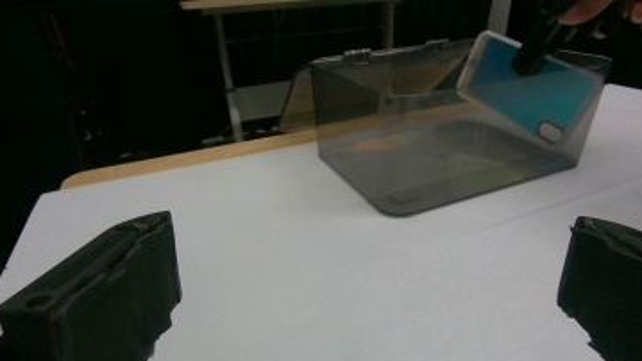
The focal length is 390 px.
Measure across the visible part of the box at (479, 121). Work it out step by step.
Physical size ≈ 25.4 cm
Edges: (319, 140), (594, 108)
Apparent size = sqrt((594 - 319)^2 + (140 - 108)^2) = 277 px
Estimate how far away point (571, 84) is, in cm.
31.9
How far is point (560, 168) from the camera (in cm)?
36.9
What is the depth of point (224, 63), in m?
1.575
